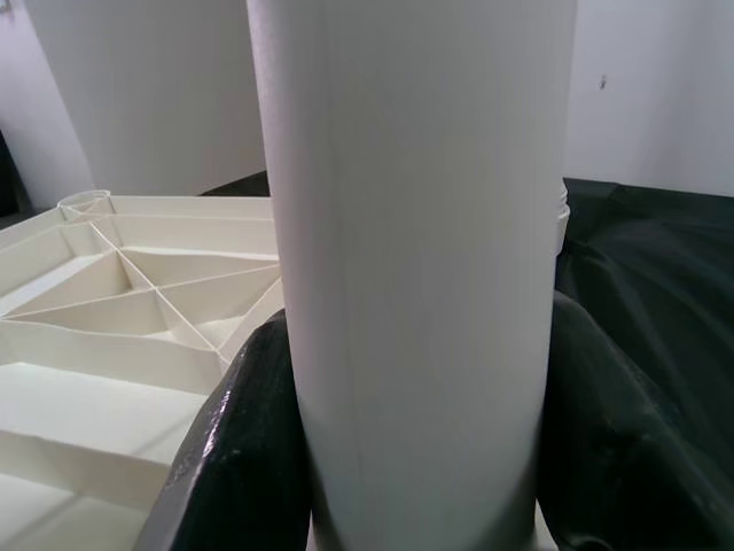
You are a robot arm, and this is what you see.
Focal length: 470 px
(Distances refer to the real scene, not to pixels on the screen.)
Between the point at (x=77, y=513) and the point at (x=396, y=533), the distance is 21.5 cm.
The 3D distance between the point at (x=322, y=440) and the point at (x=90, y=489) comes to 22.8 cm.
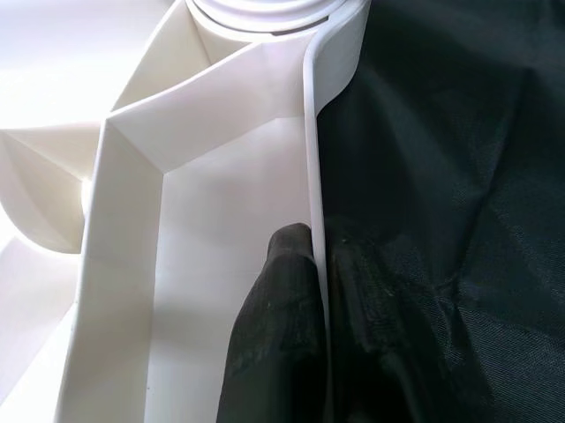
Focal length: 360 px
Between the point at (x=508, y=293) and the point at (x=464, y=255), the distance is 1.8 cm.
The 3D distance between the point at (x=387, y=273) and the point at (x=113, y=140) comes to 11.8 cm.
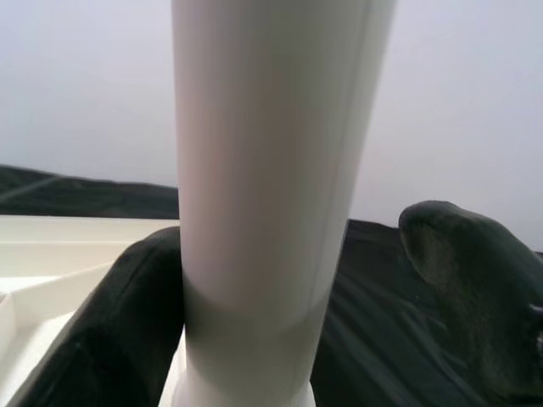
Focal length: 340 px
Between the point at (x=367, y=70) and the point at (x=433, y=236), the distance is 4.4 cm.
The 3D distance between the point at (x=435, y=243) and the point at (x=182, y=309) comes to 6.1 cm.
